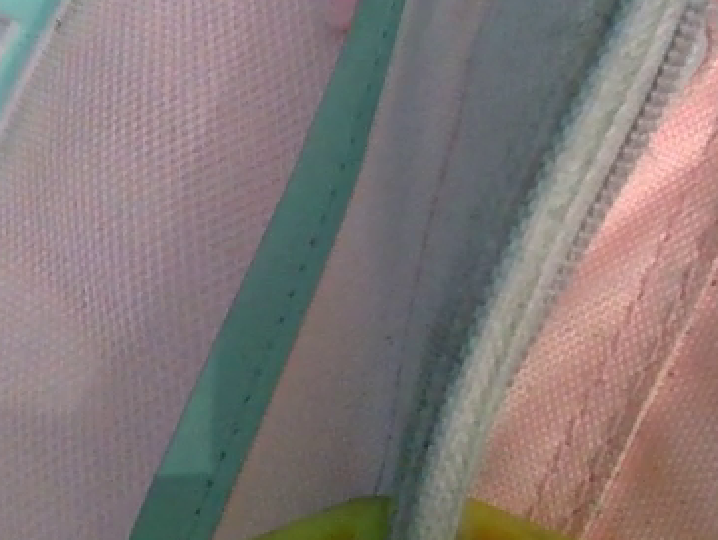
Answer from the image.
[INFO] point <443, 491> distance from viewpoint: 2.9 inches
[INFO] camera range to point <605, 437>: 3.6 inches
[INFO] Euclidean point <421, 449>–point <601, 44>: 1.8 inches
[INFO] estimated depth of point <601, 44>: 3.0 inches
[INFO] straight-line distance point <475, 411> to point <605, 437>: 1.0 inches
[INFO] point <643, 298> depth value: 3.6 inches
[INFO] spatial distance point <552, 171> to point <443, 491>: 1.3 inches
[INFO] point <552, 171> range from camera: 2.9 inches
